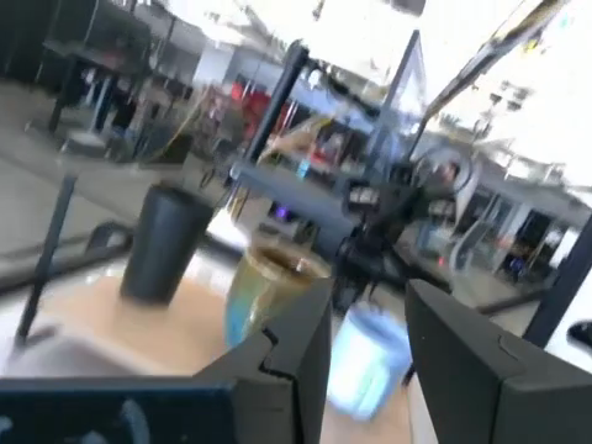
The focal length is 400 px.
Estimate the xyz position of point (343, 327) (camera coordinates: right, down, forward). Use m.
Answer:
(0.051, 0.112, 0.419)

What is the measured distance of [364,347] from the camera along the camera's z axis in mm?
392

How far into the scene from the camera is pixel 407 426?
1.422ft

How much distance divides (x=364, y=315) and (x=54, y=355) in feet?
1.030

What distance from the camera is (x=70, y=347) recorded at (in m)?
0.424

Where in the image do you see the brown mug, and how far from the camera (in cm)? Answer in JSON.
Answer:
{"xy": [265, 290], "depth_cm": 40.9}

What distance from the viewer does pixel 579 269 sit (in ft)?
2.092

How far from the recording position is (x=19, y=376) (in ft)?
1.213

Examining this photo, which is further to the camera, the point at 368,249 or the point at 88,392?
the point at 368,249

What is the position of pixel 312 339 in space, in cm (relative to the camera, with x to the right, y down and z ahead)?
(0.3, 2.1, 7.0)

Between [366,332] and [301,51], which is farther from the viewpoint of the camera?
[301,51]

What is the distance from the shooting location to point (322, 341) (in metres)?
0.079

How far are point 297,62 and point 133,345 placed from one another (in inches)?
39.43

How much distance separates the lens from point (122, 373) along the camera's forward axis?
1.360 feet

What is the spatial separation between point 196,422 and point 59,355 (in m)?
0.447

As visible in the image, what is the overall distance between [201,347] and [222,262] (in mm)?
320

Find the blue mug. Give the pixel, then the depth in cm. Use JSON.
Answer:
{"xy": [365, 358], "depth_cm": 39.1}

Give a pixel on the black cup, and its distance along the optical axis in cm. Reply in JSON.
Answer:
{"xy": [164, 241], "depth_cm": 47.7}

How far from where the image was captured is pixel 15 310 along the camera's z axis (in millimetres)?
445
